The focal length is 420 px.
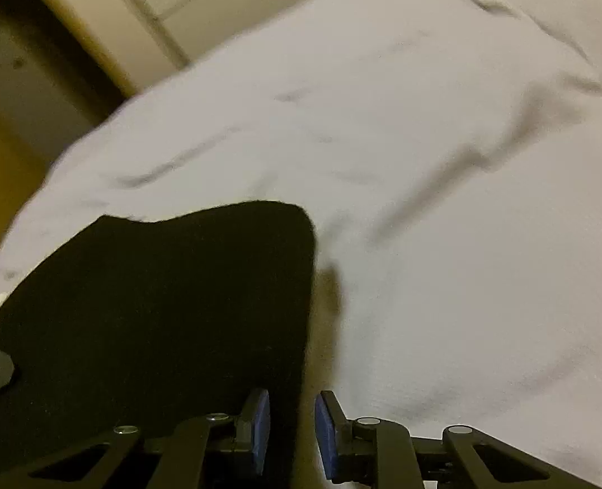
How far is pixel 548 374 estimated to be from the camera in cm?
12.9

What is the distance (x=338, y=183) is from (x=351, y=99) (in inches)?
6.13

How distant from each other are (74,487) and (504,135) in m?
0.329

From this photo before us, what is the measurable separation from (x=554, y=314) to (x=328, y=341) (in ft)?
0.363

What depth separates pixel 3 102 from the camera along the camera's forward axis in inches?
106.01

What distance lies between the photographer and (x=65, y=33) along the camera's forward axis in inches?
106.30

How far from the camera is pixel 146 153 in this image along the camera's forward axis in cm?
60.4

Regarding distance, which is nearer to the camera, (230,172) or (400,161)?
(400,161)

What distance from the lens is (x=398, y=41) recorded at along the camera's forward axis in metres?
0.514

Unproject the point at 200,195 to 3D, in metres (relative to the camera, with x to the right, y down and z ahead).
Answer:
(-0.108, -0.055, 0.441)

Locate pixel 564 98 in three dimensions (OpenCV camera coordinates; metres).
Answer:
(0.221, -0.133, 0.289)

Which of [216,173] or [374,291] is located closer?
[374,291]

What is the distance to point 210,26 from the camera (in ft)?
6.206

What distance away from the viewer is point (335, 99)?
18.07 inches

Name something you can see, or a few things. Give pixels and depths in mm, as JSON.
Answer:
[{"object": "bed", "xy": [483, 180], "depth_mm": 248}, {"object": "dark doorway", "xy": [8, 52], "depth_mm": 2477}]

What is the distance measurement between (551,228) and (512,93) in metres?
0.185

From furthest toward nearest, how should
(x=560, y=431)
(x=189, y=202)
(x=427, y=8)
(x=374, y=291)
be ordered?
1. (x=427, y=8)
2. (x=189, y=202)
3. (x=374, y=291)
4. (x=560, y=431)

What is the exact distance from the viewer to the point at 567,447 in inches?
4.18
